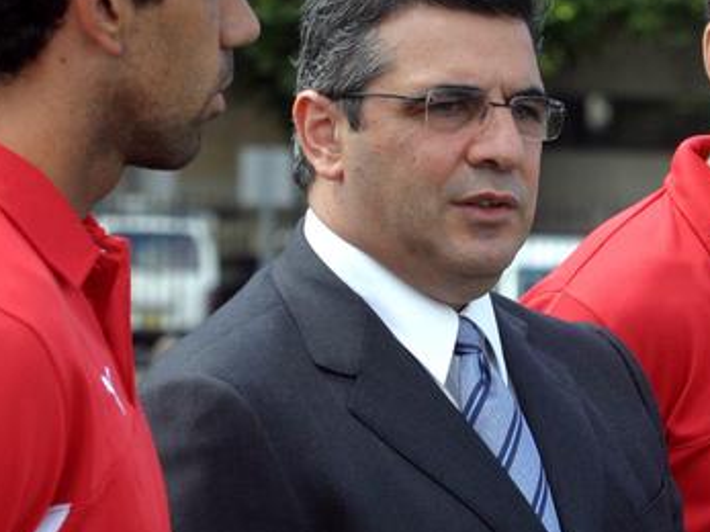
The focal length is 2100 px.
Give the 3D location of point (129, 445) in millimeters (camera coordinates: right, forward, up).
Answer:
(-236, 2217, -188)

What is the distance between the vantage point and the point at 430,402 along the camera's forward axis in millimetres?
2884

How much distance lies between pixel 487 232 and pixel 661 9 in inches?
255

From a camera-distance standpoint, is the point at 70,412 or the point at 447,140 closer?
the point at 70,412

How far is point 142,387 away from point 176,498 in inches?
9.6

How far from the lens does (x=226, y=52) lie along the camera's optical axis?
240 cm

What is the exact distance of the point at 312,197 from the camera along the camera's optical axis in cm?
309

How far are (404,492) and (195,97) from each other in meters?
0.70

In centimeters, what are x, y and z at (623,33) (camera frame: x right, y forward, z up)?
(136, 1064, 118)

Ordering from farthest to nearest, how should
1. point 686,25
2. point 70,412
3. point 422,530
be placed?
point 686,25 → point 422,530 → point 70,412

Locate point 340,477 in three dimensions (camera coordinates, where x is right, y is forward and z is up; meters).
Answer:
(-0.02, 2.74, -0.28)

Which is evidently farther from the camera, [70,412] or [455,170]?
[455,170]

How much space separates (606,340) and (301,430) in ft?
2.48

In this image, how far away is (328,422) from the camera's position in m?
2.80

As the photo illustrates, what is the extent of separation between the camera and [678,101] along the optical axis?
56.5 ft

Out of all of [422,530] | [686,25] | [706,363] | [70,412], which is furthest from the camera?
[686,25]

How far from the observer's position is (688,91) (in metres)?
15.5

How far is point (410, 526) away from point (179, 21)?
2.63ft

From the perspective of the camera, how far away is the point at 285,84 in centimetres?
1039

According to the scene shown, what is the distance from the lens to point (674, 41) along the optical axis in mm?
11175

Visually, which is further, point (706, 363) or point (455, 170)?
point (706, 363)

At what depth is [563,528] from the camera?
2.91 metres

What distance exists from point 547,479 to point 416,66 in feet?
2.02
